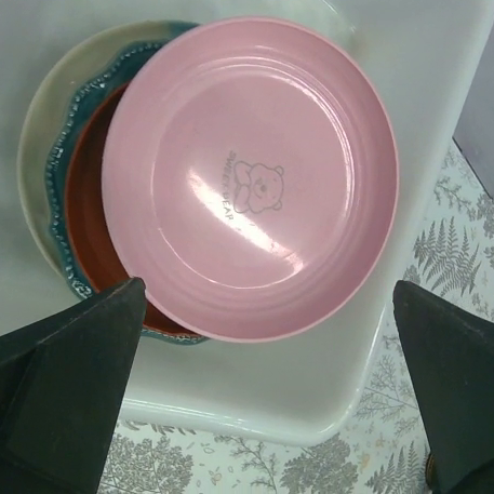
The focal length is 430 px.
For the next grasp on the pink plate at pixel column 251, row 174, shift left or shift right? left
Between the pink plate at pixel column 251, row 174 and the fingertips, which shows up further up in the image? the pink plate at pixel column 251, row 174
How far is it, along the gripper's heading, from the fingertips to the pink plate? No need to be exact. 12 centimeters
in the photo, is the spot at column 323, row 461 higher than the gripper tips no
